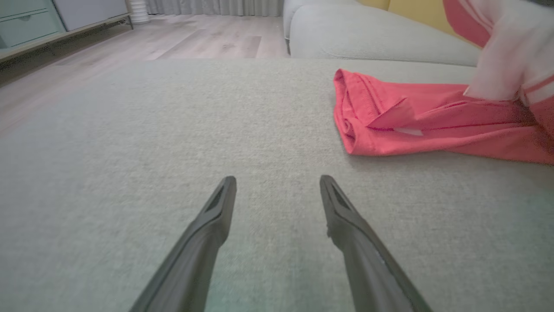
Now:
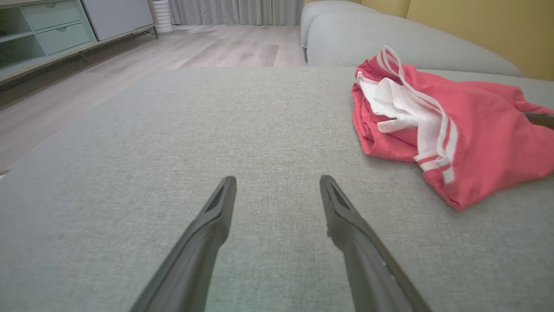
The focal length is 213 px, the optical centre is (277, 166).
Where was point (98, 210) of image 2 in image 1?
[42, 226]
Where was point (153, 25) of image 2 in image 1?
[127, 14]
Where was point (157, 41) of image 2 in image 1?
[132, 32]
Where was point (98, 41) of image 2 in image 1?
[66, 32]
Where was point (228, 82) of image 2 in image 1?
[201, 75]
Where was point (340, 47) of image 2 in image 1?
[322, 39]
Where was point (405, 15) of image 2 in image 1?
[387, 7]
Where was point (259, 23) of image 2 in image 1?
[240, 14]
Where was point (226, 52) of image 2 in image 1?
[206, 44]
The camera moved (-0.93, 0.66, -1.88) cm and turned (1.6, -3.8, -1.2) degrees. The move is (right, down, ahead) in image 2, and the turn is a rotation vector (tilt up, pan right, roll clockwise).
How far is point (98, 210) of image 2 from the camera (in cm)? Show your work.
In image 1: (42, 226)
Lens distortion: too large to triangulate
Depth: about 16.0 cm
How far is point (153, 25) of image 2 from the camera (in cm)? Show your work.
In image 1: (127, 14)
Lens distortion: too large to triangulate
Depth: about 236.7 cm
